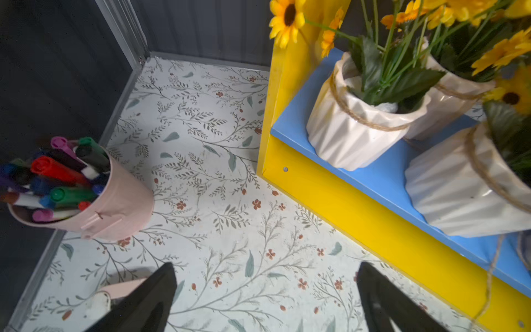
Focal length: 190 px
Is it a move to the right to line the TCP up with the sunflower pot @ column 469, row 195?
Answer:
Yes
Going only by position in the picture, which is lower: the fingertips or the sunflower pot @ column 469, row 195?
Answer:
The fingertips
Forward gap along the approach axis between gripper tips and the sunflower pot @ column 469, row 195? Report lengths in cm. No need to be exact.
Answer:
6 cm
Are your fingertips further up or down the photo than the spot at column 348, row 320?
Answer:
Up
